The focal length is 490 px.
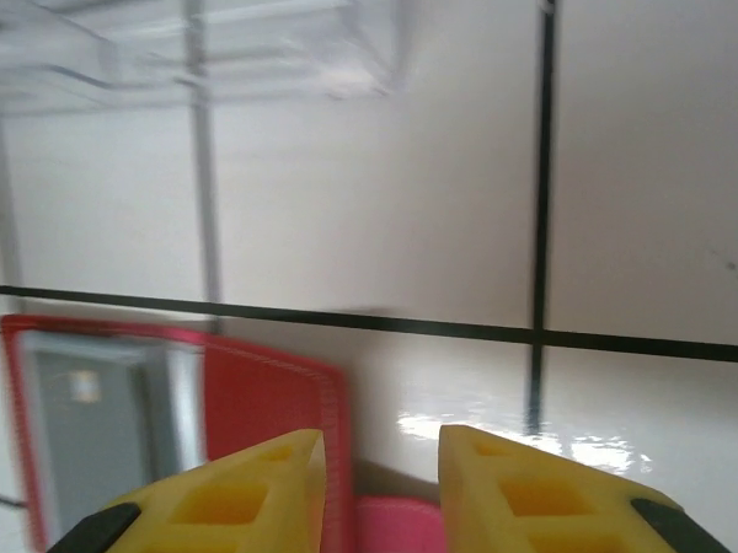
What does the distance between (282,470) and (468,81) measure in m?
0.096

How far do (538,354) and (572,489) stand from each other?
0.188 ft

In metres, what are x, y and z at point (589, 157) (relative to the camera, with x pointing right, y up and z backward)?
(0.051, 0.027, -0.111)

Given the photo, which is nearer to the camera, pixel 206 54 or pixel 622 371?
pixel 622 371

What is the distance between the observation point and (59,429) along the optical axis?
7.03 inches

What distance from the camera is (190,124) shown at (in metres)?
0.150

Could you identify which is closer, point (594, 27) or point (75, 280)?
point (594, 27)

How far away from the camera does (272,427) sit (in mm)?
152

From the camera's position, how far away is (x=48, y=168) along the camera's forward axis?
0.578 ft

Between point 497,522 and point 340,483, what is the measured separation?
0.094 m

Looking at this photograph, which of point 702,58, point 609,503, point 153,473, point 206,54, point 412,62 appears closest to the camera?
point 609,503

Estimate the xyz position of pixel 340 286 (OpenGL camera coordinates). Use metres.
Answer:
(-0.008, -0.003, -0.140)

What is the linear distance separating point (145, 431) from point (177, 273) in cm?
5.5

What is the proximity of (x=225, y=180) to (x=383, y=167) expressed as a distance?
2.02 inches

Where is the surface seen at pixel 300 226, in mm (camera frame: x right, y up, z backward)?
(-20, 14, -141)

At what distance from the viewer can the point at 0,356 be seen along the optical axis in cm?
20.4

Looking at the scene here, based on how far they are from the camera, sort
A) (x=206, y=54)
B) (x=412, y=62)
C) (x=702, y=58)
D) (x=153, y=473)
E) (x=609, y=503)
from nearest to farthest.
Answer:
(x=609, y=503), (x=702, y=58), (x=412, y=62), (x=206, y=54), (x=153, y=473)

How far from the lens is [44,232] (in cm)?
18.3

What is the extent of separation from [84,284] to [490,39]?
16.0cm

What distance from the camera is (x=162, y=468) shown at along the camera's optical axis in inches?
6.60

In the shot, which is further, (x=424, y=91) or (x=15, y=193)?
(x=15, y=193)

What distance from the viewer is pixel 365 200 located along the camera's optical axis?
0.435 ft

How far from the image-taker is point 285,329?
0.149 metres
